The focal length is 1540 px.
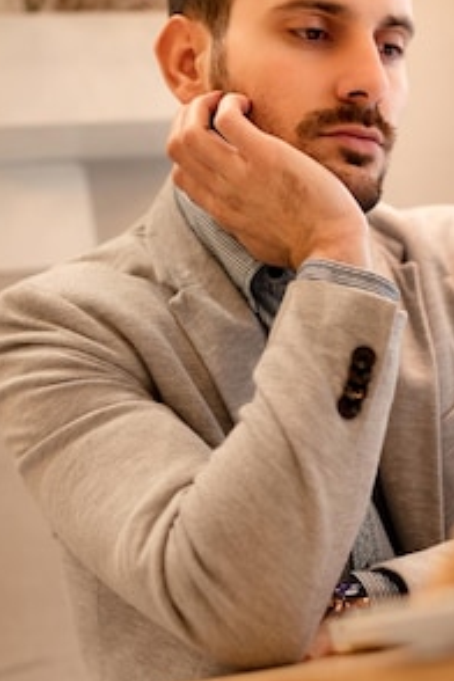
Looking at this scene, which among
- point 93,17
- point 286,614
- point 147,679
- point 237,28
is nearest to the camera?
point 286,614

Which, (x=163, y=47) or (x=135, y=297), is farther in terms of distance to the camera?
(x=163, y=47)

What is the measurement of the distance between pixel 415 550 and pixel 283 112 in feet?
1.45

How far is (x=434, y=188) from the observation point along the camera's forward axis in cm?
252

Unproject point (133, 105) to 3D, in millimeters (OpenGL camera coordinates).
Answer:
(-132, 333, -2215)

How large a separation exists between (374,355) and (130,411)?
26 cm

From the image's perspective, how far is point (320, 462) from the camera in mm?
1066

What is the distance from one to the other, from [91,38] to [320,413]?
127cm

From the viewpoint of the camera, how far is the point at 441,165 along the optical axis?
2.54 metres

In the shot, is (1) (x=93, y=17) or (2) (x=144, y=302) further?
(1) (x=93, y=17)

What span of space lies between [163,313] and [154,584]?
1.19ft

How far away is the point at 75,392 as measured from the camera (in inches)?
51.0

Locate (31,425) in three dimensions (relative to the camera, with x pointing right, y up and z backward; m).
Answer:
(-0.16, -0.07, -1.30)

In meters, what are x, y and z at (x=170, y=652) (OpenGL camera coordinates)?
(-0.05, -0.26, -1.28)

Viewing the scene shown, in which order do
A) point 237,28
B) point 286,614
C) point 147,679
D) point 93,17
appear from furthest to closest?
point 93,17 > point 237,28 > point 147,679 > point 286,614

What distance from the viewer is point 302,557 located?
3.50 feet

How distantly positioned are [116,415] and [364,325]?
271mm

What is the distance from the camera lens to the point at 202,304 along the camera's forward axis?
140cm

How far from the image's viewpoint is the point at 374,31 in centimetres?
153

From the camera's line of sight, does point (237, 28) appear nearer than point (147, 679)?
No

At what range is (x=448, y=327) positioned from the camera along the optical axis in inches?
60.8

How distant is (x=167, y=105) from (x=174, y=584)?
1.26 m

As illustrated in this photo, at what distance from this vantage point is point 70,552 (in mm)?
1362
